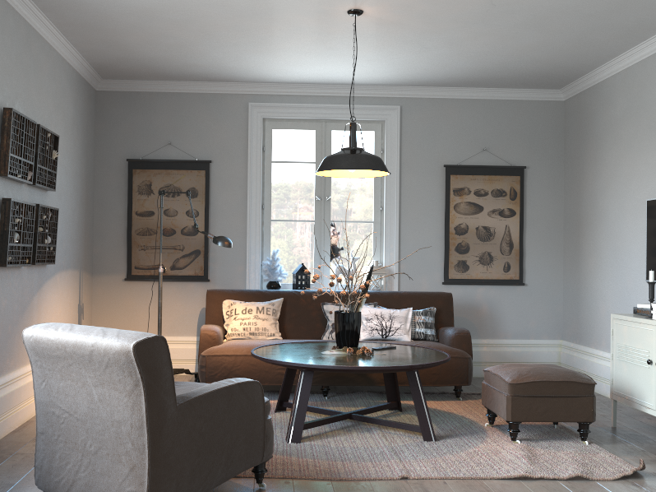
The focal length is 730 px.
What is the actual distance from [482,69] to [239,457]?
431cm

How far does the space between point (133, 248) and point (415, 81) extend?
3.02m

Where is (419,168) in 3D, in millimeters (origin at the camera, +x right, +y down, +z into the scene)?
(871, -740, 7005)

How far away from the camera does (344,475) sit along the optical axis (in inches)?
145

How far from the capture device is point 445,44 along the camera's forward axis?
5.57 m

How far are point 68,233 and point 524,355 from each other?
4.30 m

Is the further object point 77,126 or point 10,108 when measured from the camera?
point 77,126

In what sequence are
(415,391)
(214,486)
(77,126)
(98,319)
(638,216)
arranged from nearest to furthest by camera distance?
(214,486), (415,391), (638,216), (77,126), (98,319)

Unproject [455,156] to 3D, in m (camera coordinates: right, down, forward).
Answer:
(1.22, -0.85, 7.04)

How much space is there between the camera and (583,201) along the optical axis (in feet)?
22.0

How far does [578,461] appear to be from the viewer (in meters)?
4.01

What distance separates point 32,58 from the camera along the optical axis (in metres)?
4.89

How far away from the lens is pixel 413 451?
4.17 m

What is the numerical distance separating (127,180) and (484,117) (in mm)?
3444

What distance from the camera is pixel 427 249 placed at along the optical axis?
700 cm

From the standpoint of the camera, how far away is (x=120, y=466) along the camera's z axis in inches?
114

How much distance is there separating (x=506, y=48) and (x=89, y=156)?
3706mm

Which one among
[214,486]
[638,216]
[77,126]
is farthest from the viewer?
[77,126]

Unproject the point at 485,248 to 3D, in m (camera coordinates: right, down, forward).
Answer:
(1.49, 0.02, 7.01)

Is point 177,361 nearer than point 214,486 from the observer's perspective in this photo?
No

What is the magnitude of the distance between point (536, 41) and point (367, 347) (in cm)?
260

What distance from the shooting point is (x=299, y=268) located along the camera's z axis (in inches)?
265
